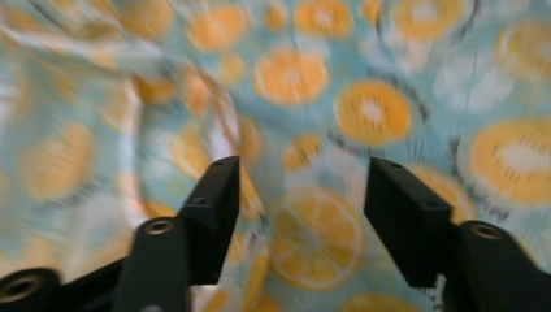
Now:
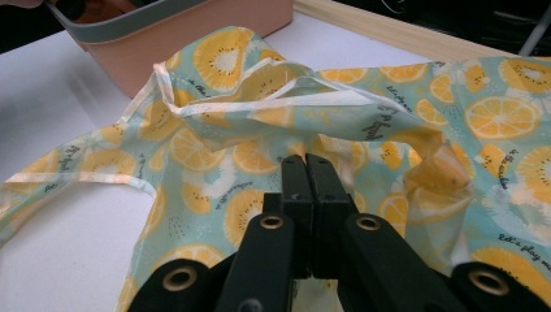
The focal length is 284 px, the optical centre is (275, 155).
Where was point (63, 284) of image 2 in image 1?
out of view
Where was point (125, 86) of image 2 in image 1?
out of view
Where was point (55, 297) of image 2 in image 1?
out of view
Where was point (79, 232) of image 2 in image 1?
out of view
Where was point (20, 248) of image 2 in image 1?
out of view
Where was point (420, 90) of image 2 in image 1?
out of view
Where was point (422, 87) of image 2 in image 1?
out of view
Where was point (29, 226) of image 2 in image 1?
out of view
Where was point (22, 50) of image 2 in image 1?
out of view
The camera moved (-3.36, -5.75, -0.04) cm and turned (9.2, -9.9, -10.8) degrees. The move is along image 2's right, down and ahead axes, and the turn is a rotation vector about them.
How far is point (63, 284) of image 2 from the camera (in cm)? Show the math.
Same point in image 1: out of view, so can't triangulate
Depth ≈ 19.5 cm
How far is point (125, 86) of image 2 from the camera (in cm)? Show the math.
Same point in image 1: out of view, so can't triangulate
Depth ≈ 29.8 cm
